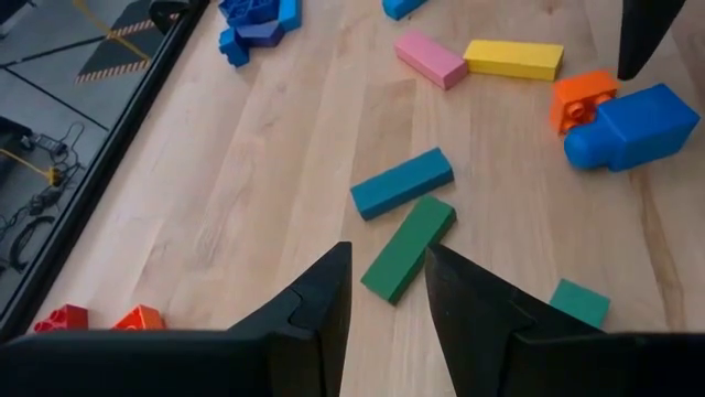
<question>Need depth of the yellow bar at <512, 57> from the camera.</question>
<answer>27.9 cm.</answer>
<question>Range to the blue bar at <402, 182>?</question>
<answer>25.5 cm.</answer>
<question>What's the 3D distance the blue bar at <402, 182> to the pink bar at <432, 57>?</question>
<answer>12.7 cm.</answer>
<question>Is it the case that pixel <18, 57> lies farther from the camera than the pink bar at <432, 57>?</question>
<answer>Yes.</answer>
